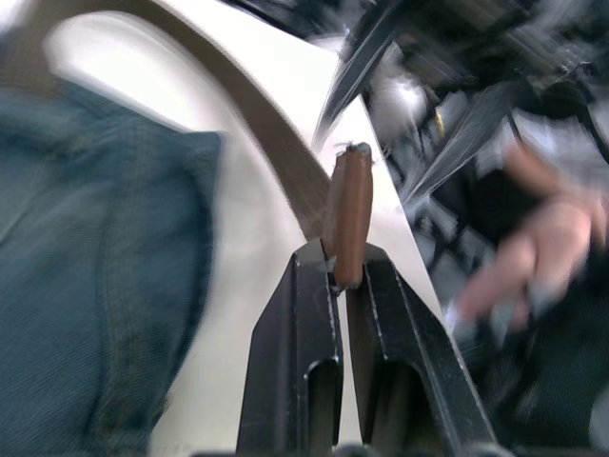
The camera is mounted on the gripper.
how far the surface at x=13, y=190 from the surface at x=357, y=270
1: 0.164 m 2: 0.085 m
Answer: 1
What distance separates the surface at x=141, y=142 from the camera?
1: 0.048 m 2: 0.190 m 3: 0.095 m 4: 0.380 m
Answer: 2
camera to the surface at x=13, y=190 distance pls
1: 0.161 m 2: 0.335 m 3: 1.451 m 4: 0.697 m
Answer: 1
Using depth, how far is the surface at x=147, y=232 from the surface at x=316, y=307?
1: 0.272 m 2: 0.131 m
Answer: 2
Distance, the surface at x=351, y=168 to the surface at x=404, y=298?
1: 0.026 m 2: 0.014 m
Answer: 1
What's the z-distance of the surface at x=316, y=307 from the camera?
1: 0.015 m 2: 0.041 m 3: 0.067 m 4: 0.025 m
Answer: 3
camera to the surface at x=351, y=168 distance pls
1: 0.071 m 2: 0.044 m 3: 0.116 m 4: 0.190 m
Answer: 1
Say which is nearer to the lens: the surface at x=357, y=270 or the surface at x=147, y=232.
1: the surface at x=357, y=270 2: the surface at x=147, y=232
Answer: 1
